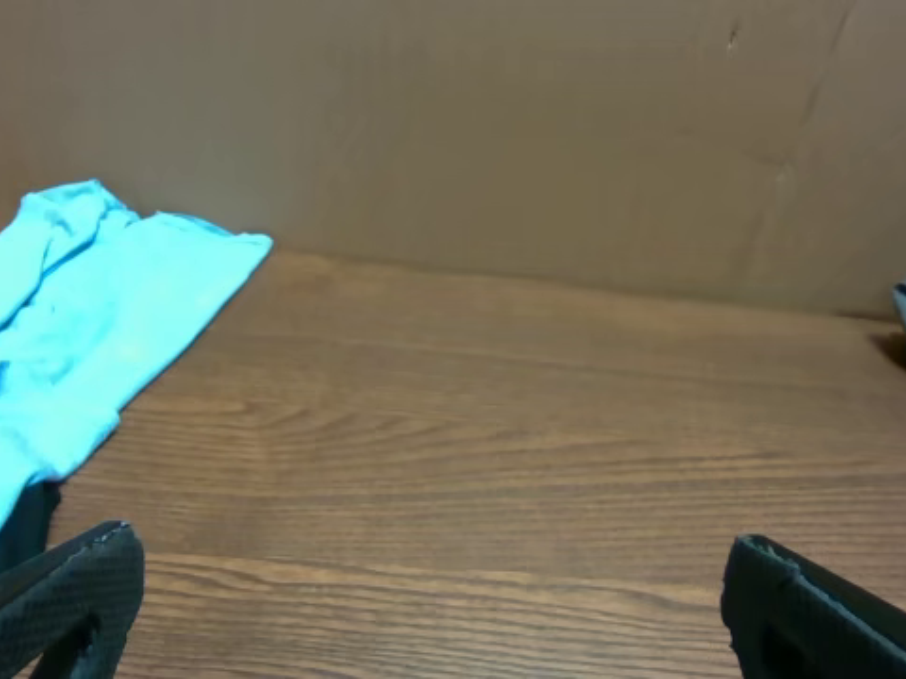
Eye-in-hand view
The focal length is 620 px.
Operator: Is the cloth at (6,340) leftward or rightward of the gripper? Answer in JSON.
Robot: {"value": "left"}
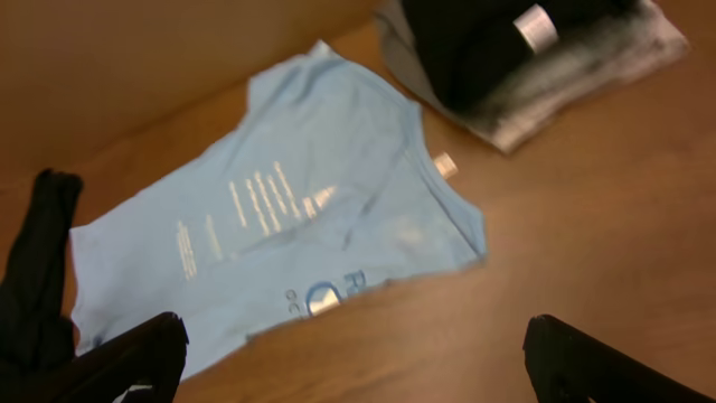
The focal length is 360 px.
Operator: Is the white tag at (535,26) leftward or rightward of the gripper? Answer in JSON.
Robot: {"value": "right"}
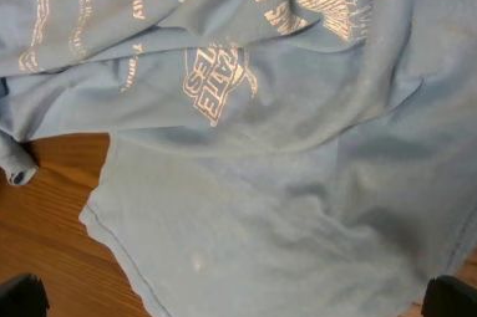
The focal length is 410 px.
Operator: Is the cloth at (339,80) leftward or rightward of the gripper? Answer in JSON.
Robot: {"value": "right"}
